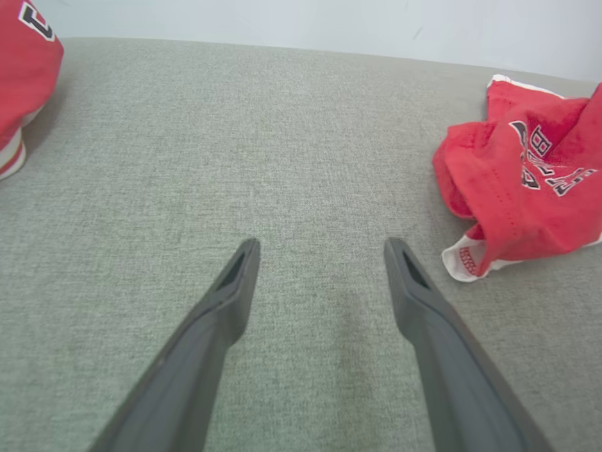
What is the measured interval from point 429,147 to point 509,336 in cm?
12.8

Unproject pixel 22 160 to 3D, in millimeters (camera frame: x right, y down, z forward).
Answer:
(-149, -35, 167)

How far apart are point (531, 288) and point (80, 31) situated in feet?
2.143

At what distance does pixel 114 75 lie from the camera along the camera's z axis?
9.83 inches

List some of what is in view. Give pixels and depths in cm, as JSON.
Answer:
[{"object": "garment", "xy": [574, 168], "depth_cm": 16.8}]

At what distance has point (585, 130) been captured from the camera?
0.174 metres

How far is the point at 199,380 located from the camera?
0.066 m

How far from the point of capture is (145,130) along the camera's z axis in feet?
0.640

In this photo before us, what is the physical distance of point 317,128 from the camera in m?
0.210

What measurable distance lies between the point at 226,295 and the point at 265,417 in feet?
0.187

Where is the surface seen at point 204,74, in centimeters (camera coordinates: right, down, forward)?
(-7.9, -12.4, 26.1)

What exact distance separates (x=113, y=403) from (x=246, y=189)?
10.9 cm

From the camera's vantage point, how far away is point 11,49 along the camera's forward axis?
0.183 m

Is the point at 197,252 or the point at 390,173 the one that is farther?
the point at 390,173

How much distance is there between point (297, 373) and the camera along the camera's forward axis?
116 mm

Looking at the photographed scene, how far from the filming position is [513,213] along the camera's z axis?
13.5 centimetres

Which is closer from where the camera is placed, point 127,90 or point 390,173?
point 390,173

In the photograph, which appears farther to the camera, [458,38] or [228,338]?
[458,38]
